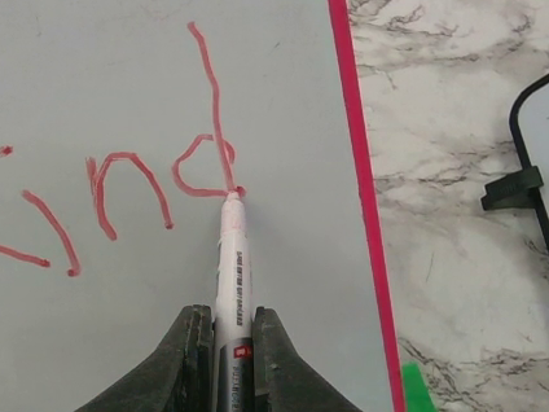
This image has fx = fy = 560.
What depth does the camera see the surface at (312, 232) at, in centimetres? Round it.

21 centimetres

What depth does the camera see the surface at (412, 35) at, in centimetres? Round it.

42 centimetres

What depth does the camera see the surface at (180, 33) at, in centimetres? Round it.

17 centimetres

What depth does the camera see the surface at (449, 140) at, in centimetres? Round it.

38 centimetres

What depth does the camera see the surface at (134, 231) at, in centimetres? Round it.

19 centimetres

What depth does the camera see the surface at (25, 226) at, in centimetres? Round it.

18 centimetres

